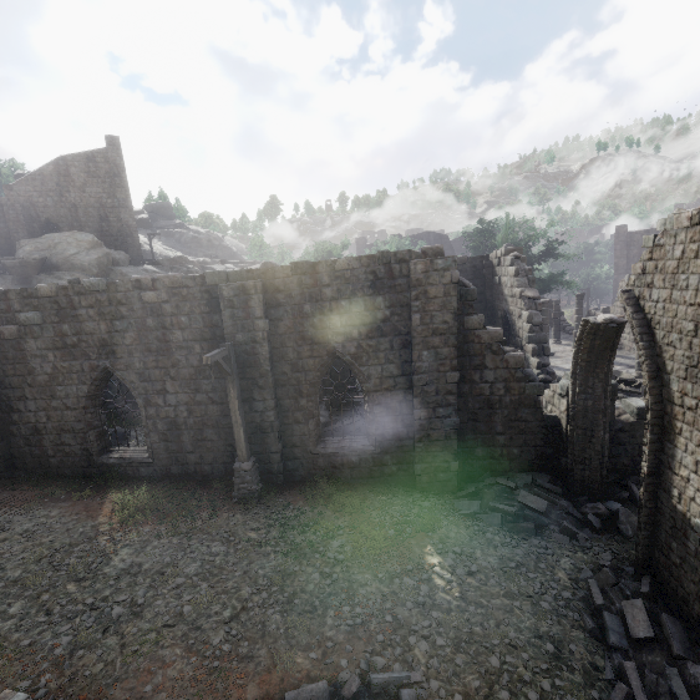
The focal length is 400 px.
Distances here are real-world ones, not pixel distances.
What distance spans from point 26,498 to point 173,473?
4226mm

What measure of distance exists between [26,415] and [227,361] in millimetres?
8084

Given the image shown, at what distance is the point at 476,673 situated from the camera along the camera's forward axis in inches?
260

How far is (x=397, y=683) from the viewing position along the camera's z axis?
6.46m

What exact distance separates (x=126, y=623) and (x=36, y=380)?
931cm

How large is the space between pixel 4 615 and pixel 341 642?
6.84 m

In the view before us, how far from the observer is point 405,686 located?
6422mm

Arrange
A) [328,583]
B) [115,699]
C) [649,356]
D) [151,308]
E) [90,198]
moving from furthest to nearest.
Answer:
1. [90,198]
2. [151,308]
3. [328,583]
4. [649,356]
5. [115,699]

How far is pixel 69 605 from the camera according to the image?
816 cm

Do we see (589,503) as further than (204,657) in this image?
Yes

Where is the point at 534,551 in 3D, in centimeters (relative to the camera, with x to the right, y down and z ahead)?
(454, 495, 949)

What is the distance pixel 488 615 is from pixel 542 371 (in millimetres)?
9905

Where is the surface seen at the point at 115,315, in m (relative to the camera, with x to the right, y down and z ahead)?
(-7.32, -1.04, 12.66)

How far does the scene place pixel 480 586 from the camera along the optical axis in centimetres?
841

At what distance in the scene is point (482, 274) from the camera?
814 inches

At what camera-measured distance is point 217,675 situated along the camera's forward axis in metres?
6.67

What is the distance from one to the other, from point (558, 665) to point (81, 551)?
10.8 m

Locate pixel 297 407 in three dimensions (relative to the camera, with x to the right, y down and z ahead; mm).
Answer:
(-1676, 1869, 12656)

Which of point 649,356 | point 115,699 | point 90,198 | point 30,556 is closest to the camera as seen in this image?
point 115,699

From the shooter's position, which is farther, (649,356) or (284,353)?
(284,353)

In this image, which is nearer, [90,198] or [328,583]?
[328,583]

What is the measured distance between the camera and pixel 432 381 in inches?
460

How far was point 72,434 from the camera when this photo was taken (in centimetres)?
1356
